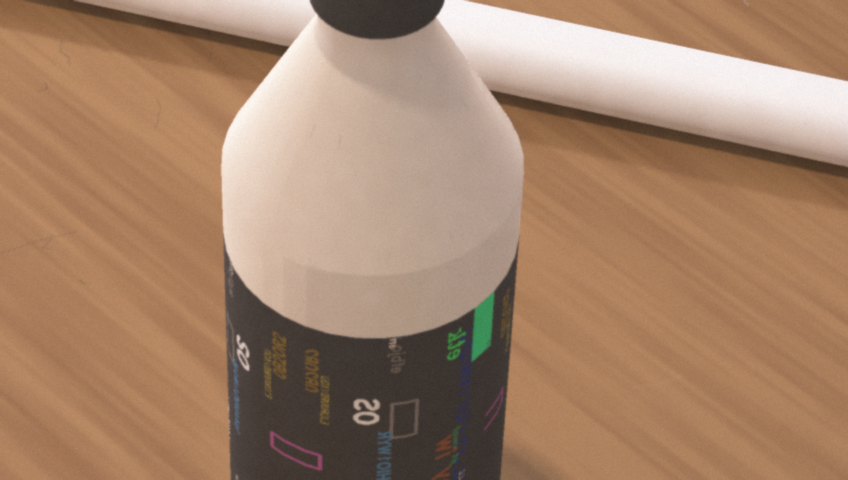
Checking pixel [686, 368] against pixel [274, 458], the farther from the camera turns out to be pixel [686, 368].
From the look of it, pixel [495, 207] is 27.0 inches from the camera.
From the viewpoint of this photo, pixel [560, 343] is 34.0 inches away.
The estimated depth of pixel [214, 262] from the camera is 34.7 inches.
From the viewpoint of this photo, pixel [239, 383] is 28.9 inches away.
